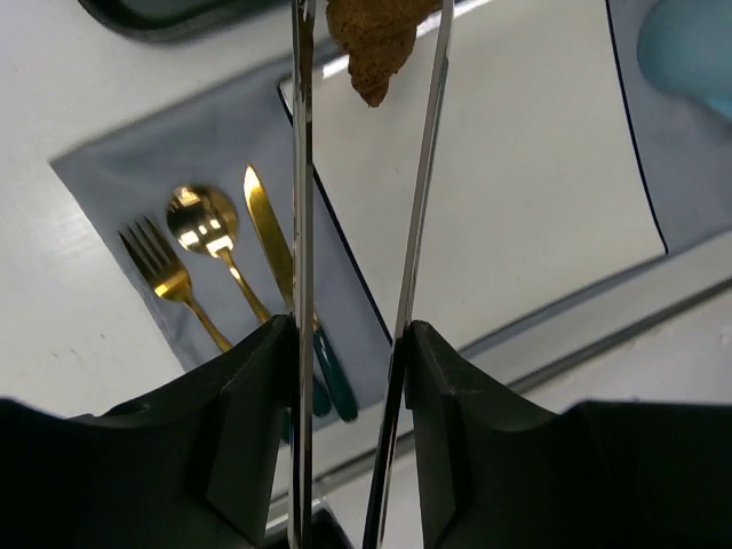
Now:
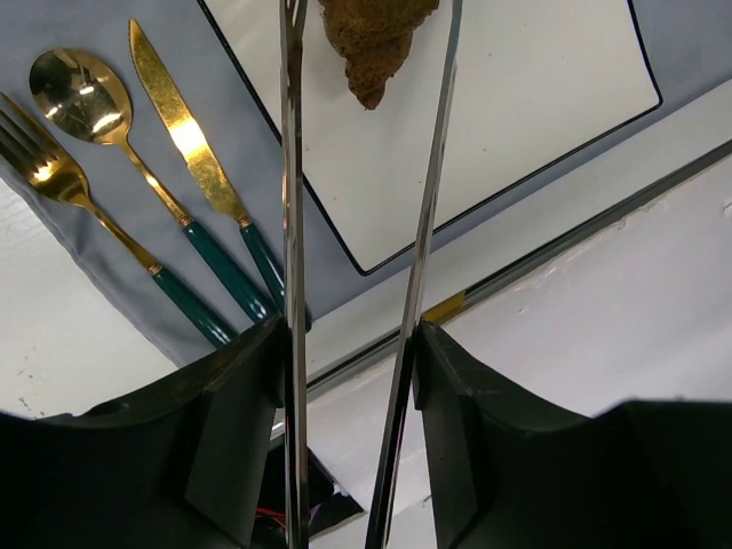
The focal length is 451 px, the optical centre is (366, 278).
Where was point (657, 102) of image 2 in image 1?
[662, 250]
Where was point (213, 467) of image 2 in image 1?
on the gripper
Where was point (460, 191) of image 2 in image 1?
[495, 311]
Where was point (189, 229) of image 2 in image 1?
hidden
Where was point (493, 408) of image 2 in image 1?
on the gripper
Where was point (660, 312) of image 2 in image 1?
hidden
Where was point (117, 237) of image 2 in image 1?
[205, 328]
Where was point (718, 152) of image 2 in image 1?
[716, 288]
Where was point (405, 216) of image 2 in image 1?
[448, 329]
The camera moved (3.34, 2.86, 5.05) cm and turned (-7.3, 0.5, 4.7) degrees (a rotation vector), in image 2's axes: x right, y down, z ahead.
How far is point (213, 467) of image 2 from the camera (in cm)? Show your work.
Same point in image 1: it moves with the camera, so can't triangulate
Depth by eye ≈ 8.4 cm
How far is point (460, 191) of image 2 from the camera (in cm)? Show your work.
Same point in image 1: (495, 311)
Lens distortion: small
Without the rotation = (495, 311) rotated by (7.3, -0.5, -4.7) degrees = (491, 243)
Disparity in y = 243 − 191 = 52 px
Pixels from centre = 243 − 278 = -35 px
Depth = (focal length × move down − pixels from centre × move ahead) / disparity = (451 × 2.86 − (-35) × 5.05) / 52 = (1289.86 − (-176.75)) / 52 = 1466.61 / 52 = 28.2 cm
